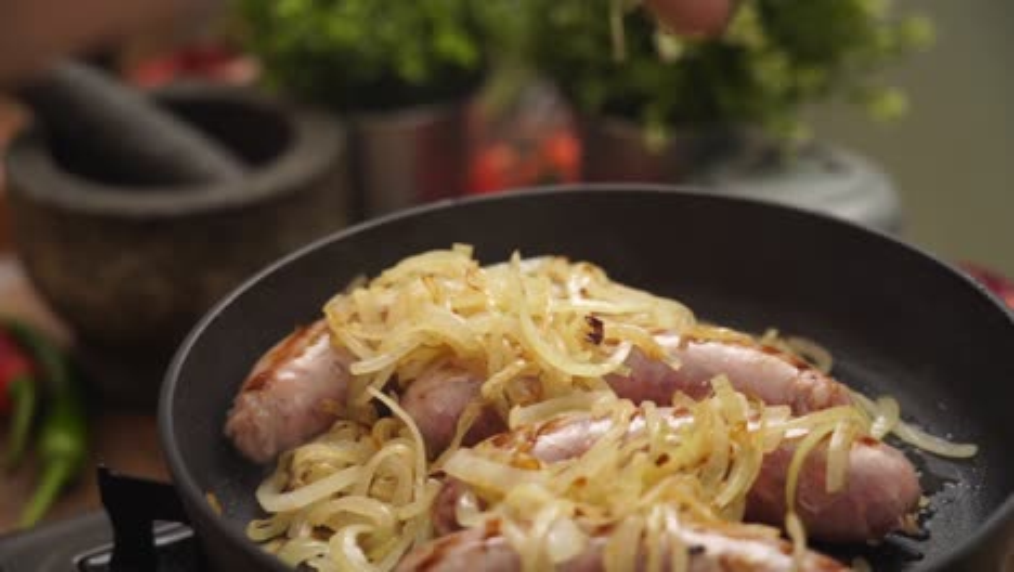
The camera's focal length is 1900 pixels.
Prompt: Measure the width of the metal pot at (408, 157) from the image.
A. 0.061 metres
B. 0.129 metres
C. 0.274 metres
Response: A.

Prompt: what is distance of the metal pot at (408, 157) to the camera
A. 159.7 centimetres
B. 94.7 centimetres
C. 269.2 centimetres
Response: B.

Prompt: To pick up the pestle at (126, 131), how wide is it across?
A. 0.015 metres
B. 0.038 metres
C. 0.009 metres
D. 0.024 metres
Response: B.

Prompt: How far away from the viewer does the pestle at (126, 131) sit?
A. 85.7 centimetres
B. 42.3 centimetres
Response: A.

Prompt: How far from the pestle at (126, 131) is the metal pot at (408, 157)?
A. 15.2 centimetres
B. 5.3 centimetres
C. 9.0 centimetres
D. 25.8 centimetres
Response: A.

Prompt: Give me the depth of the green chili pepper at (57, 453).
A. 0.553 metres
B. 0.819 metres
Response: B.

